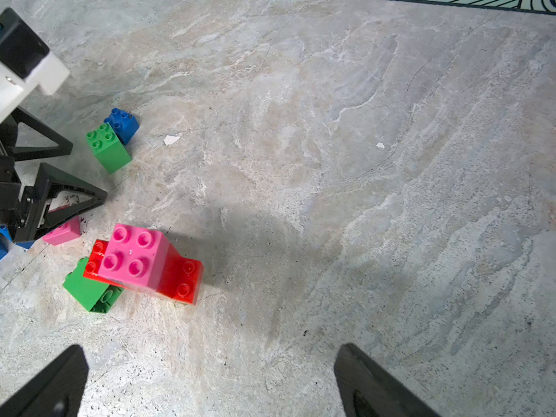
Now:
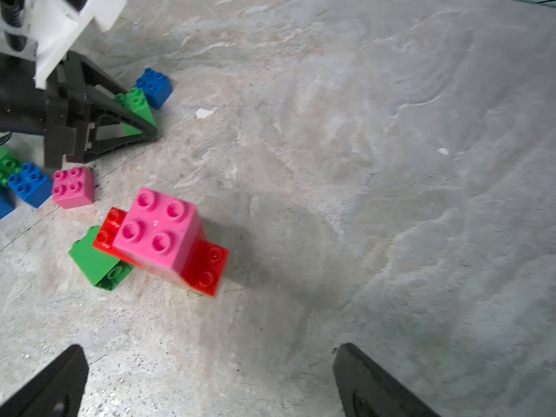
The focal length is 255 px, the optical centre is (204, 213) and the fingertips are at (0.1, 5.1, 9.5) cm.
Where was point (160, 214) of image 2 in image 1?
[133, 244]
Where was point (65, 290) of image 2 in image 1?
[63, 319]
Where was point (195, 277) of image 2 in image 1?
[174, 290]
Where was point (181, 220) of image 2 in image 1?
[151, 246]
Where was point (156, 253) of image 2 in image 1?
[133, 276]
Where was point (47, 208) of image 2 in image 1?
[38, 247]
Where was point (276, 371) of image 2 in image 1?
[258, 359]
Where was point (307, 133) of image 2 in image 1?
[263, 145]
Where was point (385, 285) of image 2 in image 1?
[342, 269]
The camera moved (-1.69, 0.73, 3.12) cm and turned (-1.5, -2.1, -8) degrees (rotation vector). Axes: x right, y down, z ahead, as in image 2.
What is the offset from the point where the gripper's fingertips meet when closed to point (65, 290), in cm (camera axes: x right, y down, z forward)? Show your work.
In image 1: (63, 319)
Lens distortion: small
Corrected for the turn = (63, 319) rotated by (1.5, 2.1, 8) degrees = (64, 290)
Shift in x = 64 - 65 = -1 px, too small to triangulate
Estimated depth ~ 23.3 cm
Right of the camera ~ -12.8 cm
Down from the camera ~ 6.6 cm
From the fingertips = (right, down, depth) - fingertips = (-12.8, 6.6, 23.3) - (0.1, 5.1, 9.5) = (-12.9, 1.5, 13.8) cm
If I closed now, would that point be between the fingertips? no
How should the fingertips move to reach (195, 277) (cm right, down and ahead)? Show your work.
In image 1: (174, 290)
Lens distortion: small
Corrected for the turn = (174, 290) rotated by (1.5, 2.1, 8) degrees = (174, 278)
Shift in x = 174 - 195 = -21 px
Pixels from centre = 174 - 204 = -30 px
Depth = (focal length * move right - pixels from centre * move ahead) / shift = (255 * (-1.69) - (-30) * 3.12) / (-21) = (-430.95 - (-93.6)) / (-21) = -337.35 / (-21) = 16.1 cm
Right of the camera ~ -0.6 cm
Down from the camera ~ 3.7 cm
From the fingertips = (right, down, depth) - fingertips = (-0.6, 3.7, 16.1) - (0.1, 5.1, 9.5) = (-0.7, -1.4, 6.6) cm
If I closed now, would that point be between the fingertips? no
